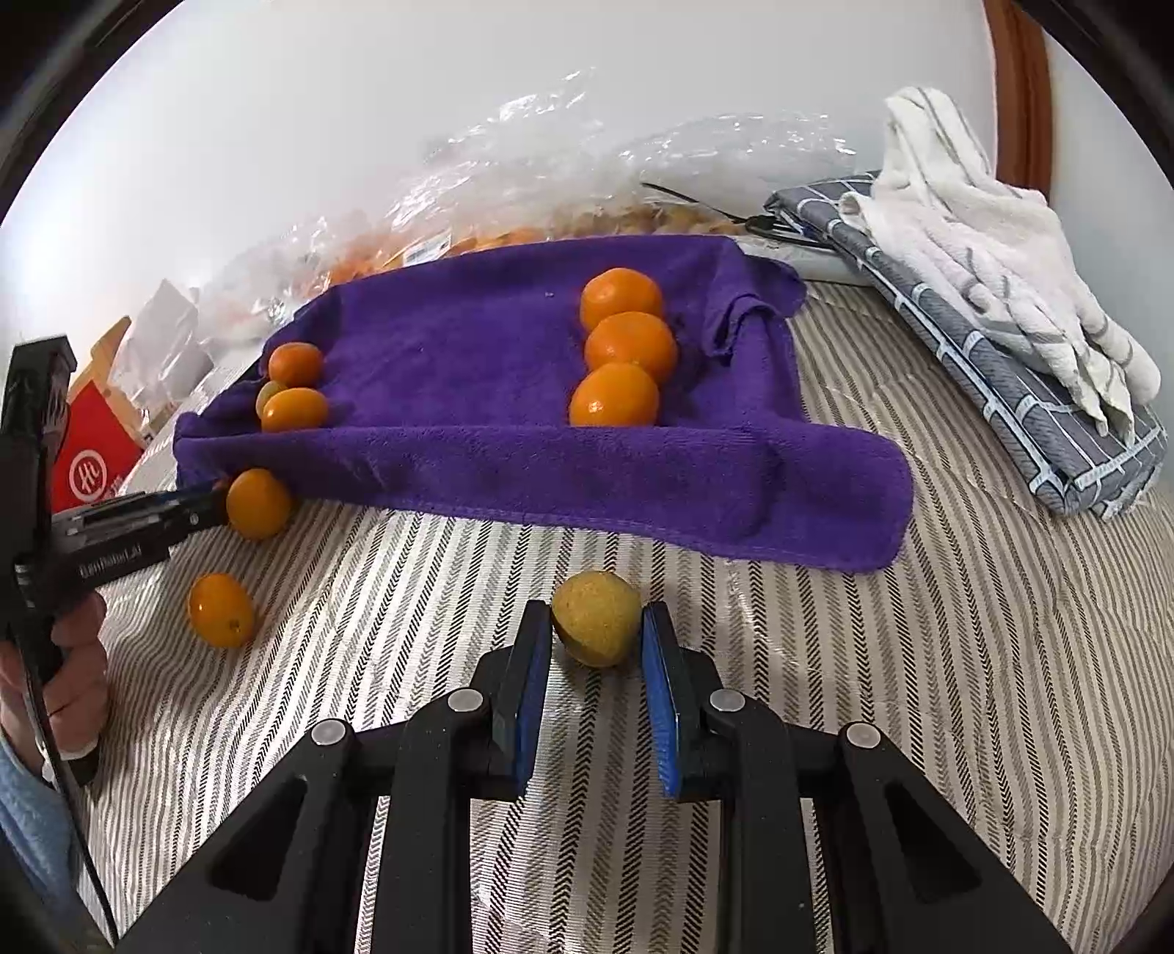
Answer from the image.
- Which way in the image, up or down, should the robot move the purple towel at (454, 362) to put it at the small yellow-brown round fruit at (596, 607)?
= down
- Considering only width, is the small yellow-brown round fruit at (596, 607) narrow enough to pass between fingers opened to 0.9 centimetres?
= No
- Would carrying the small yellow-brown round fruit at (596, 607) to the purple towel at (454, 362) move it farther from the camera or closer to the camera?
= farther
